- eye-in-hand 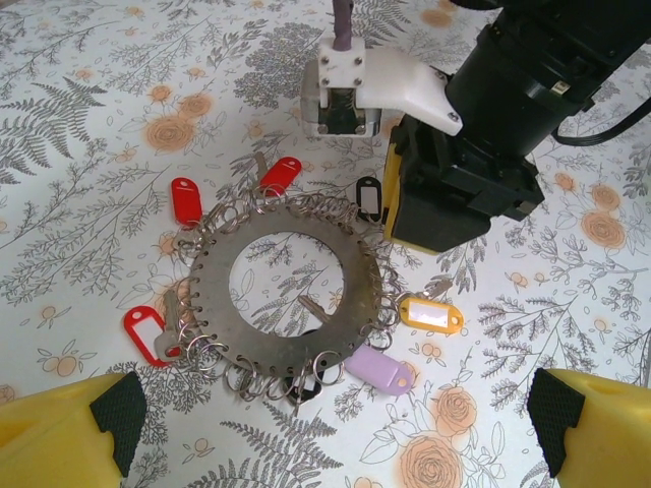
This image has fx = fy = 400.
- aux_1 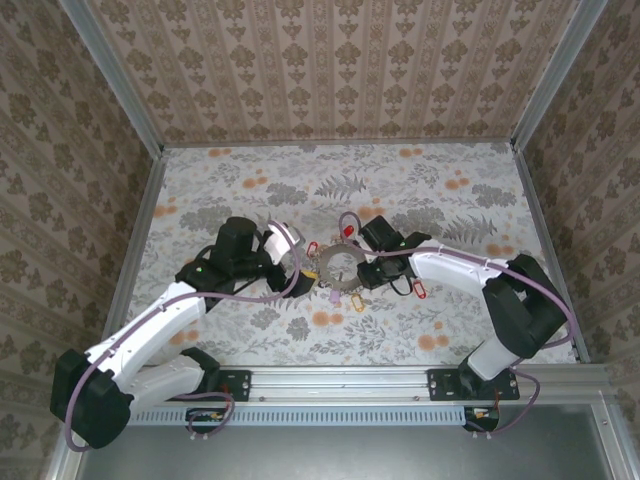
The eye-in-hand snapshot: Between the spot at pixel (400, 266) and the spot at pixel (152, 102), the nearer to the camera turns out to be the spot at pixel (400, 266).
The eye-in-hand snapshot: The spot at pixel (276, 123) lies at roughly 38.0 centimeters from the camera.
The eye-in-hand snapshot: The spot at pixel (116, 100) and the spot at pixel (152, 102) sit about 3.3 centimeters from each other.
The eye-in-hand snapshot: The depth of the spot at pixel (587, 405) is 7.4 centimeters.
